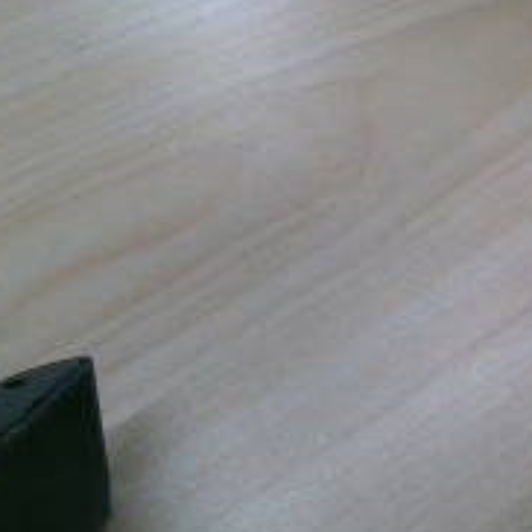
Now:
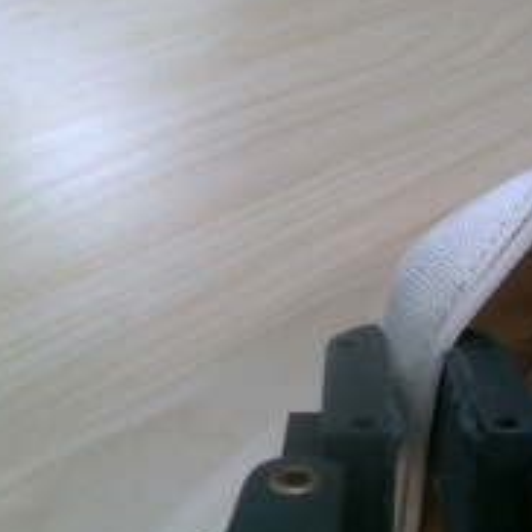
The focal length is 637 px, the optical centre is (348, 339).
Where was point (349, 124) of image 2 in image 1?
out of view
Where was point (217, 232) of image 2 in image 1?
out of view
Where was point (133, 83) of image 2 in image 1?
out of view
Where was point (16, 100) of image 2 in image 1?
out of view
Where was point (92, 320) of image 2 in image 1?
out of view
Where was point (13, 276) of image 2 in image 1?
out of view
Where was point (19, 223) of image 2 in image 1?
out of view
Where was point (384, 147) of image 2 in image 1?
out of view
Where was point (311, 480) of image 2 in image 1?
on the gripper
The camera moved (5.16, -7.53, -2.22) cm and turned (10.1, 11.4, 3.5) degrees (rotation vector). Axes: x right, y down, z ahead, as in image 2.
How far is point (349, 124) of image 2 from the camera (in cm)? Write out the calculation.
In image 1: out of view, so can't triangulate
Depth by eye ≈ 29.2 cm
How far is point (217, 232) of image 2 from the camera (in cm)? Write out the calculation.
In image 1: out of view, so can't triangulate
Depth by eye ≈ 23.9 cm
